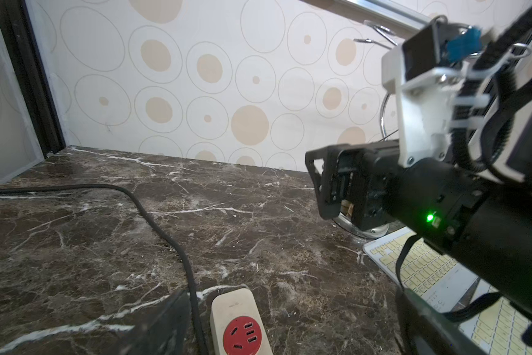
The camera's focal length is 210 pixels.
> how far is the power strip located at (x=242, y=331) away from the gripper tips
About 5.8 inches.
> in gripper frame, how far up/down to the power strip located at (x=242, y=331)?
4.9 inches down.
